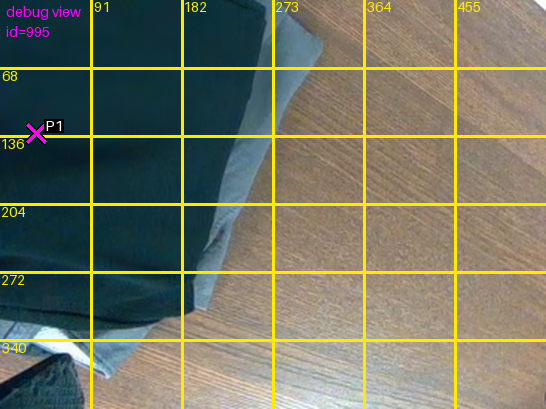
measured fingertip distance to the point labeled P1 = 19.1 centimeters.
